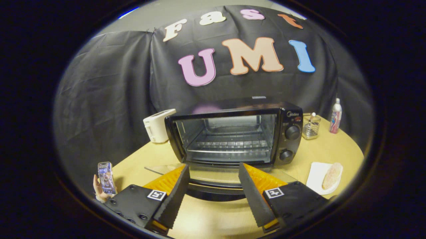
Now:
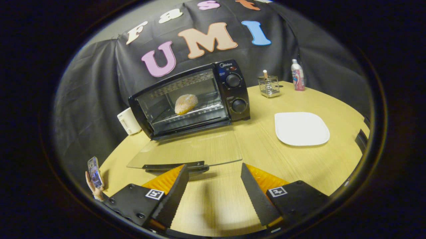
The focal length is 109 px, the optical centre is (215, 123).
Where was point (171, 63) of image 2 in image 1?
[210, 74]
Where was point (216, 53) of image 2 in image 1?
[260, 74]
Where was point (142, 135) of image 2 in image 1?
[167, 146]
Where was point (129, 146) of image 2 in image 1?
[150, 155]
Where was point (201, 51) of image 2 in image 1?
[245, 69]
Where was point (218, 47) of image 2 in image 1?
[263, 67]
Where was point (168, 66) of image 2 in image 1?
[207, 77]
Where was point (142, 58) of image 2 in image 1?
[179, 61]
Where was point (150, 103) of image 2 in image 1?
[188, 127]
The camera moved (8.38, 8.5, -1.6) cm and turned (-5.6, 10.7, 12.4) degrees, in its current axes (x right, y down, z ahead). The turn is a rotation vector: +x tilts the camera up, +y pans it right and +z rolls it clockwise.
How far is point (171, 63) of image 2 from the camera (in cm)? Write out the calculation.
Match in image 1: (210, 74)
Lens distortion: too large to triangulate
Depth by eye ~ 62.3 cm
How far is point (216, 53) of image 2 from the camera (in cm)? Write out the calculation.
Match in image 1: (260, 74)
Lens distortion: too large to triangulate
Depth by eye ~ 58.1 cm
